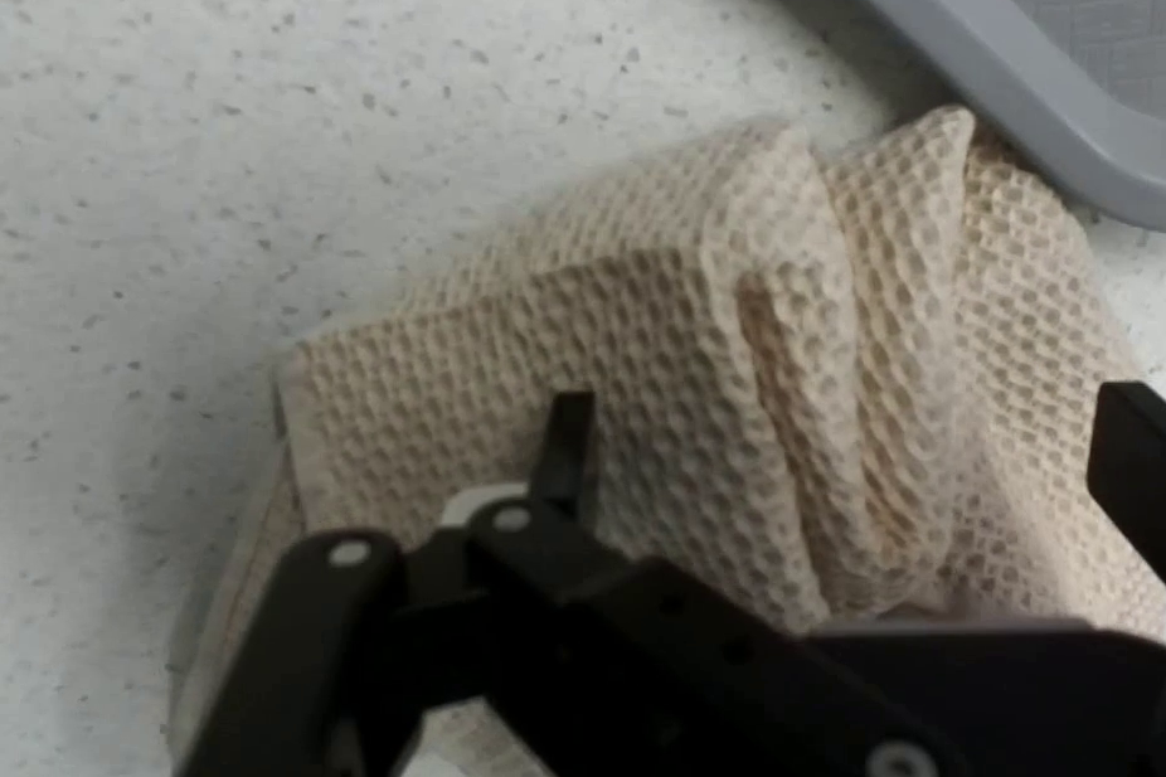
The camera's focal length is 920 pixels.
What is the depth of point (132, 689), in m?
0.25
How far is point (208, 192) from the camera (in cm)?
19.5
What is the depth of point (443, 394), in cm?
17.2
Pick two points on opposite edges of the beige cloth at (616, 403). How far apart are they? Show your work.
Real size ~ 18.0 cm
Opposite edges: (287, 429), (1132, 364)
Apparent size = sqrt((1132 - 287)**2 + (429 - 364)**2) = 847 px
